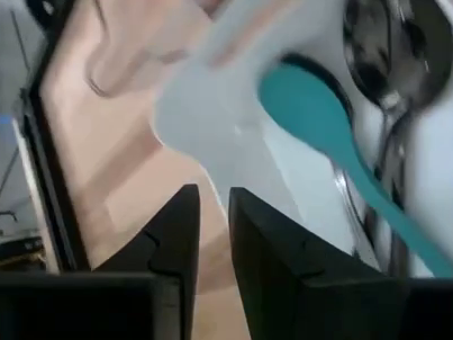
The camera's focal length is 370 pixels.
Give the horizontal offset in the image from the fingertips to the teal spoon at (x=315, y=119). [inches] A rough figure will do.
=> 2 right
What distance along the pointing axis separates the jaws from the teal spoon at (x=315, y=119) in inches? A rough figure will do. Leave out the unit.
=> 3
